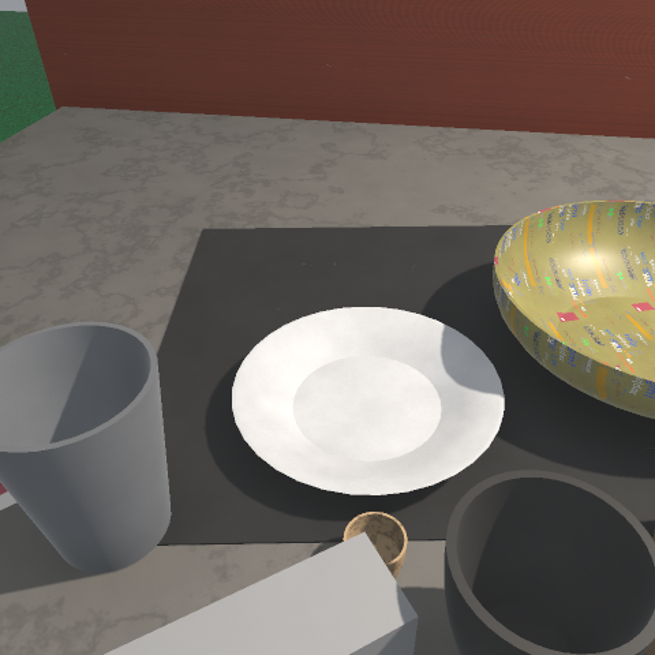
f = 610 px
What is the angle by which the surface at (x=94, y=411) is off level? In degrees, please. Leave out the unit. 83
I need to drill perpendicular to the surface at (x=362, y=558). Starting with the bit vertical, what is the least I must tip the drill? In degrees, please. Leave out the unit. 0
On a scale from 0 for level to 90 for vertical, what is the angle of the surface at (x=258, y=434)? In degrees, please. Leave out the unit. 26
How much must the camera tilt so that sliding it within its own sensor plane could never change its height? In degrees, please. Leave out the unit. 53
